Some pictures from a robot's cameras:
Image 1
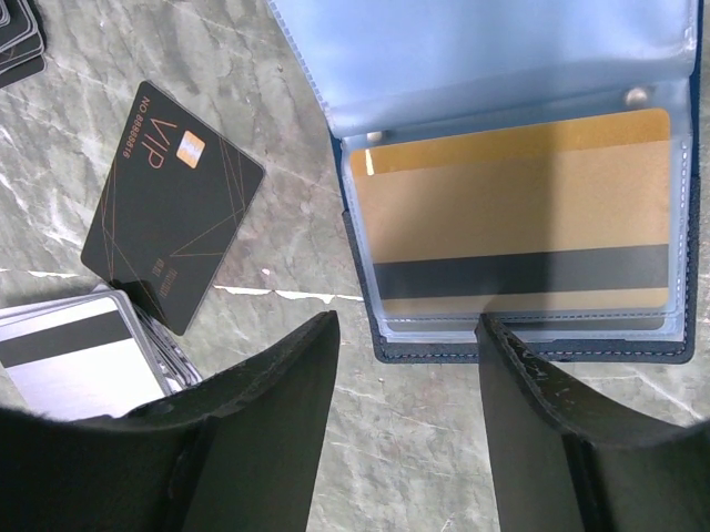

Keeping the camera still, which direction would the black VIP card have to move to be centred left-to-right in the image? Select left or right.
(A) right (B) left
A
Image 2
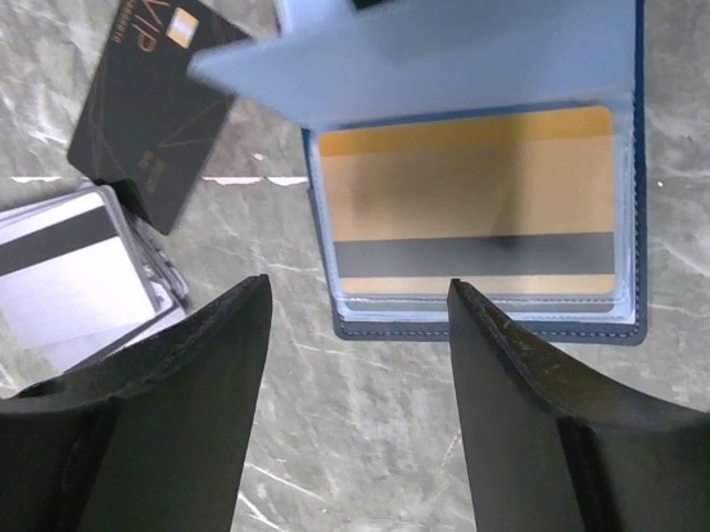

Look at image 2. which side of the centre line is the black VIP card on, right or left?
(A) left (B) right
A
